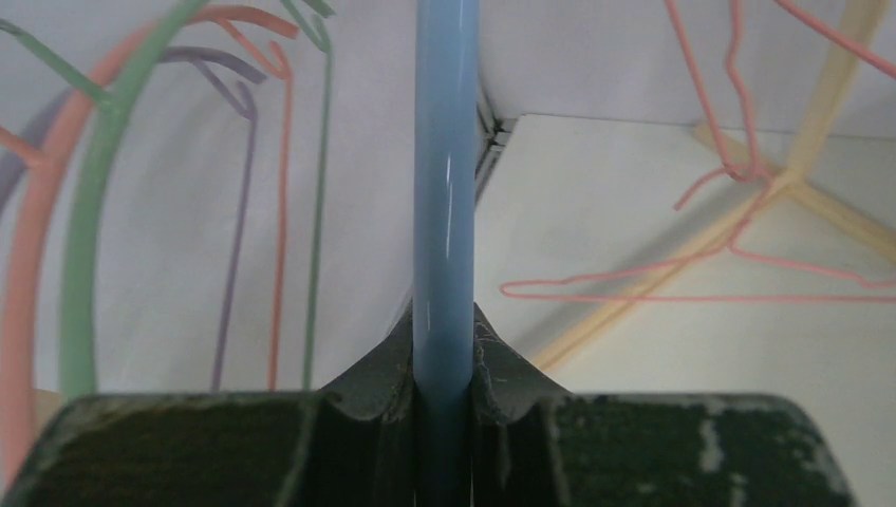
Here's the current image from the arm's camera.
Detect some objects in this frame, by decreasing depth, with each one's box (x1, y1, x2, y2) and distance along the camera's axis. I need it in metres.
1. wooden rack: [534, 0, 896, 371]; 0.360 m
2. pink plastic hanger: [0, 6, 298, 480]; 0.313 m
3. purple plastic hanger: [0, 46, 267, 391]; 0.299 m

